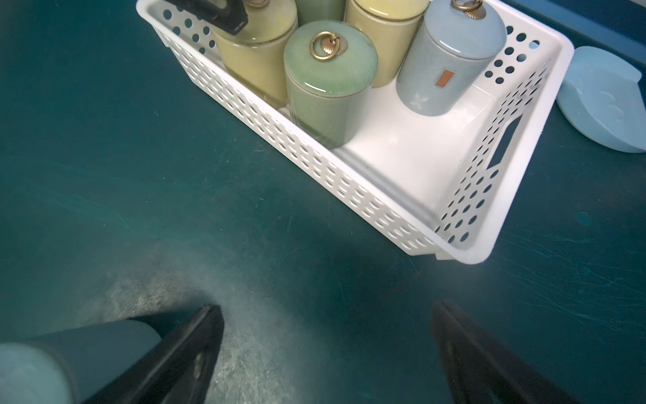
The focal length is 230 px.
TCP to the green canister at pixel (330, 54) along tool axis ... 146 millimeters.
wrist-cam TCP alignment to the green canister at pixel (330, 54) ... Right by 5 millimeters and up by 100 millimeters.
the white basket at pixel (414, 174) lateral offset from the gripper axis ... Right by 104 millimeters.
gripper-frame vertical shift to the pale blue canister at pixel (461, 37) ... Up by 115 millimeters.
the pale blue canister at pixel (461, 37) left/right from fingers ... Right by 126 millimeters.
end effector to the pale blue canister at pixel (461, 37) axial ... 186 millimeters.
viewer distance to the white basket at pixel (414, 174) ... 264 millimeters.
